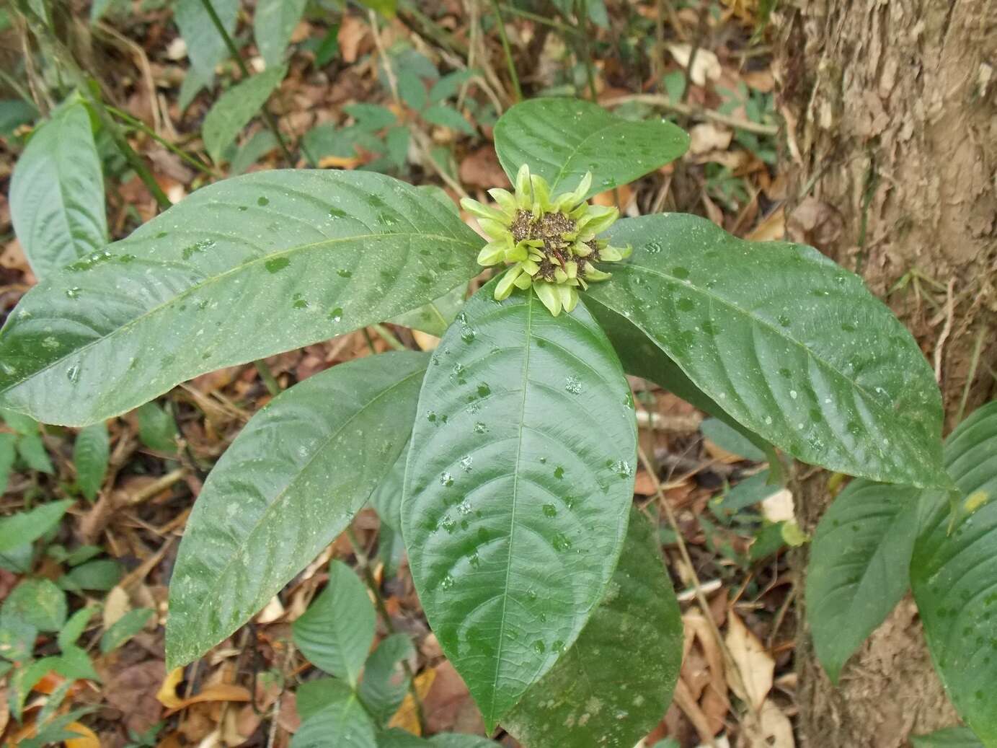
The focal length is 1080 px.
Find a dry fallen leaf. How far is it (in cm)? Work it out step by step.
Location: (747, 663)
Opposite edges: (732, 612), (759, 707)
Size in pixels = √((759 - 732)² + (707 - 612)²) = 99 px
Actual size ≈ 6.6 cm
Depth = focal length · actual size / size in pixels = 1080 · 6.6 / 99 = 72.0 cm
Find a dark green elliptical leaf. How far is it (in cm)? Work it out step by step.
Location: (515, 487)
Opposite edges: (494, 721), (533, 296)
Size in pixels = √((533 - 494)² + (721 - 296)²) = 427 px
Actual size ≈ 13.8 cm
Depth = focal length · actual size / size in pixels = 1080 · 13.8 / 427 = 34.9 cm
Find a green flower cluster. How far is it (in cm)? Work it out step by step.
Location: (546, 239)
Opposite edges: (463, 200), (608, 273)
Size in pixels = √((608 - 463)² + (273 - 200)²) = 162 px
Actual size ≈ 5.8 cm
Depth = focal length · actual size / size in pixels = 1080 · 5.8 / 162 = 38.7 cm
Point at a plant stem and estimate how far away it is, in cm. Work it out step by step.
Location: (98, 106)
Opposite edges: (24, 4), (168, 205)
Size in pixels = √((168 - 24)² + (205 - 4)²) = 247 px
Actual size ≈ 11.8 cm
Depth = focal length · actual size / size in pixels = 1080 · 11.8 / 247 = 51.6 cm
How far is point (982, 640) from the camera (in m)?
0.43
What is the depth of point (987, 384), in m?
0.52
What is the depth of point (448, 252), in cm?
38.8
